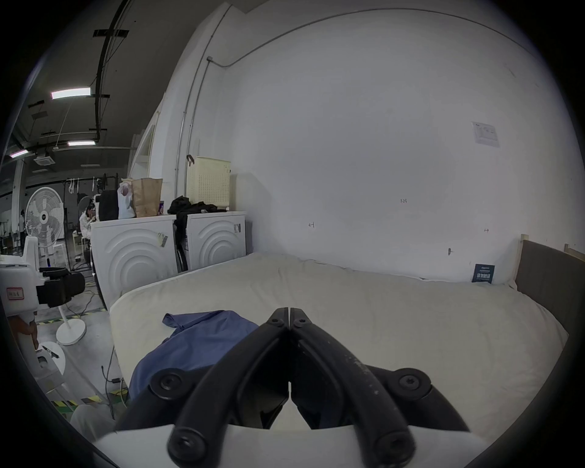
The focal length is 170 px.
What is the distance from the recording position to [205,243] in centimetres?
114.8

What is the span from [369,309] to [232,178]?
1.728 m

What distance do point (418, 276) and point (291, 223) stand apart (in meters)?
1.000

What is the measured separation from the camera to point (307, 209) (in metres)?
1.278

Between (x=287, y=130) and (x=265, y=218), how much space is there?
79.4cm

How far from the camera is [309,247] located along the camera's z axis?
1296mm

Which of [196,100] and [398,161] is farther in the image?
[196,100]

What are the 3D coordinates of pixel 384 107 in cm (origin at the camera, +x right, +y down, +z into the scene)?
(62.1, -86.0, 85.8)

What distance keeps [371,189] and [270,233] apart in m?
0.902

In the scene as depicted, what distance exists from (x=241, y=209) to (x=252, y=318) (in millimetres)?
1334

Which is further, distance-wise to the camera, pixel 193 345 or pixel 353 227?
pixel 353 227

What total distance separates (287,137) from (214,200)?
843 millimetres

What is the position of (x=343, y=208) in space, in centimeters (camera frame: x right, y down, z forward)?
(34.2, -17.5, 112.6)

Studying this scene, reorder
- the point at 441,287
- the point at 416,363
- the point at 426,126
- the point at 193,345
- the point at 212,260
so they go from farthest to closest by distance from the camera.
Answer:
the point at 212,260 → the point at 426,126 → the point at 441,287 → the point at 193,345 → the point at 416,363

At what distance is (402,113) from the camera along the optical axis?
31.64 inches

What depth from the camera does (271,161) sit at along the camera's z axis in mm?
1416

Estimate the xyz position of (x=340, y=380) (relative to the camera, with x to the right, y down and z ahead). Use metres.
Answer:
(0.017, 0.051, 0.044)

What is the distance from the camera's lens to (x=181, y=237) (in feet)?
3.476

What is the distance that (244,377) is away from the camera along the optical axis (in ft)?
0.153

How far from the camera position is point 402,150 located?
861mm

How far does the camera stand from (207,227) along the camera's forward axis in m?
1.145

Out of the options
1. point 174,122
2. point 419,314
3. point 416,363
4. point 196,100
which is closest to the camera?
point 416,363

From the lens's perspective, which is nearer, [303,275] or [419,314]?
[419,314]
